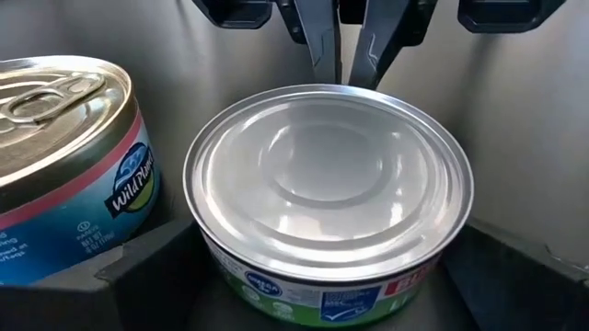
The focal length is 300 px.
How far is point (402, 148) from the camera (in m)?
0.089
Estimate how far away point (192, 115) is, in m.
0.155
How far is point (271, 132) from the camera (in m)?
0.098
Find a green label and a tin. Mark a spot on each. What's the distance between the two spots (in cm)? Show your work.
Green label: at (314, 306), depth ≈ 7.4 cm
Tin: at (328, 175), depth ≈ 8.6 cm
Offset in the image plane ≈ 3.3 cm
Depth offset = 8.6 - 7.4 = 1.2 cm
Distance = √(offset in the image plane² + depth offset²) = √(3.3² + 1.2²) = 3.5 cm
